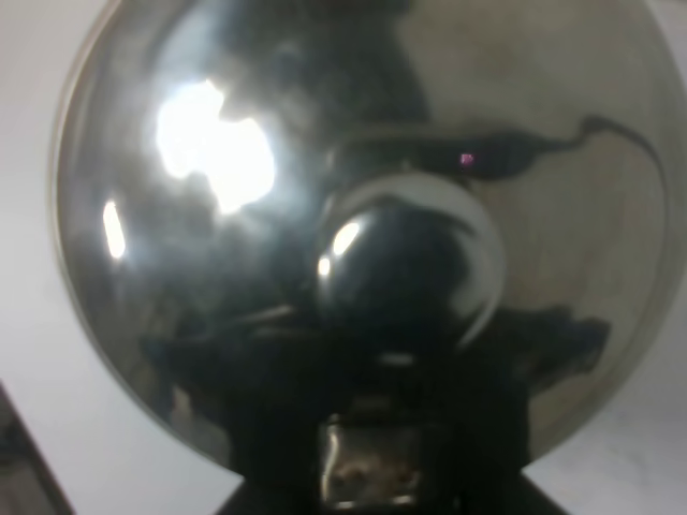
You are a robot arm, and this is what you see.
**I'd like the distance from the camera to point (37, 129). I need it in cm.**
Roughly 23.3 centimetres.

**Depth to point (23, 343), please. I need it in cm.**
Approximately 24.2 centimetres.

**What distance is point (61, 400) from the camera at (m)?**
The depth is 0.243 metres.

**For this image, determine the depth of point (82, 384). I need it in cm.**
It's about 24.2 centimetres away.

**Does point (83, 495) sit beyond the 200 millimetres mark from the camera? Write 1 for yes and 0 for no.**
1

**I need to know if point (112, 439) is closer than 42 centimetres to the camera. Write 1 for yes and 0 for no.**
1

